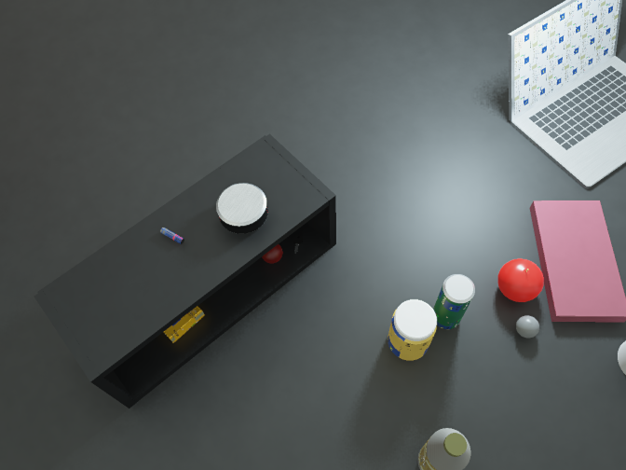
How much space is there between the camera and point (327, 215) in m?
1.038

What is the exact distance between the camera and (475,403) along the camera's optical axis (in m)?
0.986

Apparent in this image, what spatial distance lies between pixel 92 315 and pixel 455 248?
682 millimetres

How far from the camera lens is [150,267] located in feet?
3.069

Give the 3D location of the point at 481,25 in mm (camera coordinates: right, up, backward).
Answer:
(422, 526, -1435)

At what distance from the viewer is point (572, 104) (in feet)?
4.209

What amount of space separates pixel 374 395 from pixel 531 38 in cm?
78.2

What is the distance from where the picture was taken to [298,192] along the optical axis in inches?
39.22

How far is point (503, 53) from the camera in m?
1.386

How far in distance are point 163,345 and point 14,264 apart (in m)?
0.381

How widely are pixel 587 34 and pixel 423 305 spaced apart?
760 millimetres

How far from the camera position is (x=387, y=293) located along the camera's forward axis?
3.583ft

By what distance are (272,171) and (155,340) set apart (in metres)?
0.380

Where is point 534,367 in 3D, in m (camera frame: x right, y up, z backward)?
(0.392, -0.235, -1.012)

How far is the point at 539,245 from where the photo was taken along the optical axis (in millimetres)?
1112

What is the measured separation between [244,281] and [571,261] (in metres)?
0.621

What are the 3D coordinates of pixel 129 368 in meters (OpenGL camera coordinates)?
(-0.331, -0.241, -1.022)

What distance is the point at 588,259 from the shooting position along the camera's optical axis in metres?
1.079
